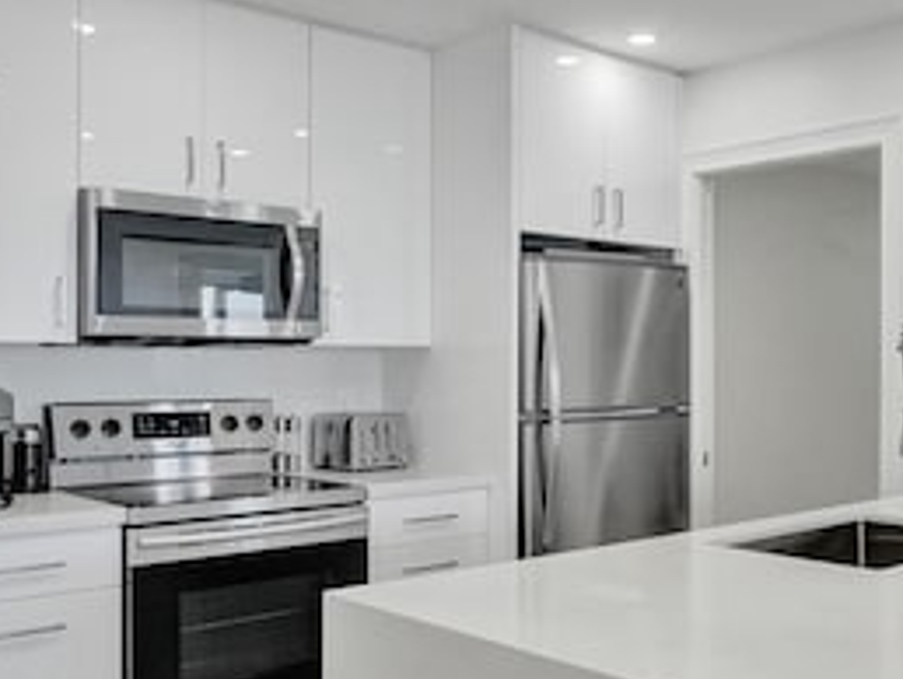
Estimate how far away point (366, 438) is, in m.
3.879
